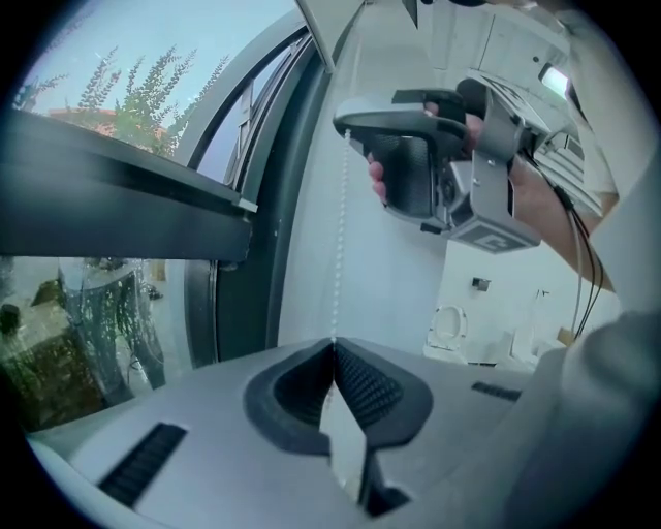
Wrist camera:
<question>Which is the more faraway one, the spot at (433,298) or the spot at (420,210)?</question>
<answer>The spot at (433,298)</answer>
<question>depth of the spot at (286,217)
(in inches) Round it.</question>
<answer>9 in</answer>
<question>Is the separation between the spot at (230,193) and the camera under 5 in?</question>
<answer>Nope</answer>
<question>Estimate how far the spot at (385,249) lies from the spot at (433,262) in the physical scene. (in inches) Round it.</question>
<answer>3 in</answer>
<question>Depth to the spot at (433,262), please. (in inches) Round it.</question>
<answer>7 in</answer>
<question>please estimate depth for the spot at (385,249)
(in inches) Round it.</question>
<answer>8 in</answer>
